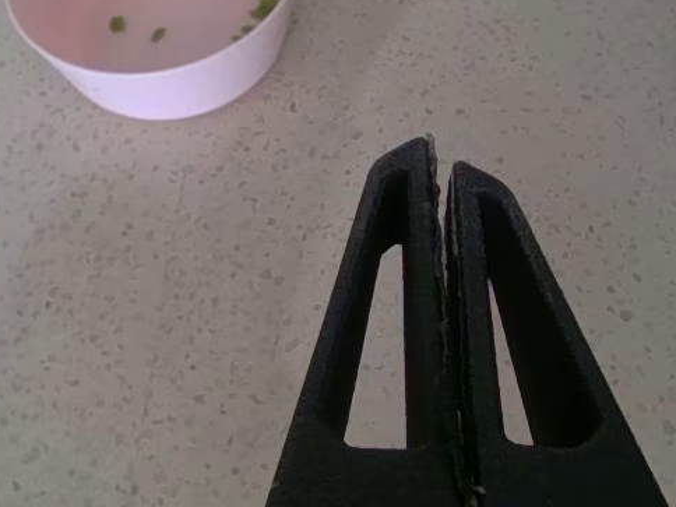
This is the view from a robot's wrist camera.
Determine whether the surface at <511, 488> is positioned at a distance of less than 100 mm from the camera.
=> Yes
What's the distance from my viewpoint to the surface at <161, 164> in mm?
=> 362 mm
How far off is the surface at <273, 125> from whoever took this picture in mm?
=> 370 mm
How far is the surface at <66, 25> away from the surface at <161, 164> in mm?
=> 76 mm
